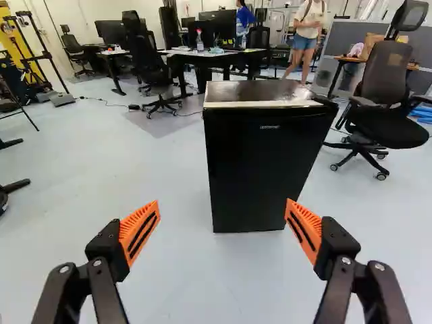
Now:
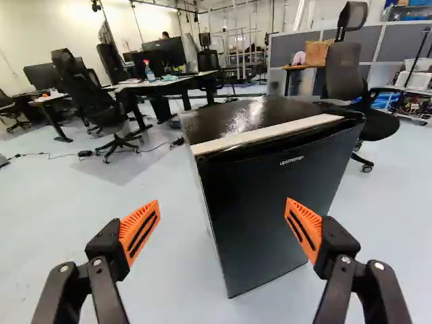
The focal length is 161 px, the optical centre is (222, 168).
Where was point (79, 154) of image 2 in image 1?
[129, 107]
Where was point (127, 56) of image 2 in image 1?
[184, 22]
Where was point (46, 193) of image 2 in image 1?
[101, 131]
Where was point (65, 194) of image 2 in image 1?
[115, 135]
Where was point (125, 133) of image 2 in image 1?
[168, 96]
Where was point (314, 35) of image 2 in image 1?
[382, 27]
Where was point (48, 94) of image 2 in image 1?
[113, 49]
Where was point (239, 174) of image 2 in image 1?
[229, 127]
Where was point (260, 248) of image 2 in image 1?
[241, 195]
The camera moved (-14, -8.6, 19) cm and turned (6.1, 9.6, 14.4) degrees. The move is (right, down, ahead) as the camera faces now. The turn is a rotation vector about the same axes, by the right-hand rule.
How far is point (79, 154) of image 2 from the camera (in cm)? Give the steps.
In image 1: (129, 107)
Lens distortion: small
With the camera's turn undone = (129, 107) rotated by (-6.1, -9.6, -14.4) degrees = (80, 150)
Disparity in y = 150 - 154 = -4 px, too small to triangulate
Estimated depth ≈ 213.4 cm
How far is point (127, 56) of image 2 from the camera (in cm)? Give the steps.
In image 1: (184, 22)
Lens distortion: small
With the camera's turn undone = (184, 22) rotated by (-6.1, -9.6, -14.4) degrees = (125, 58)
Disparity in x = 125 - 127 = -2 px, too small to triangulate
Estimated depth ≈ 502.5 cm
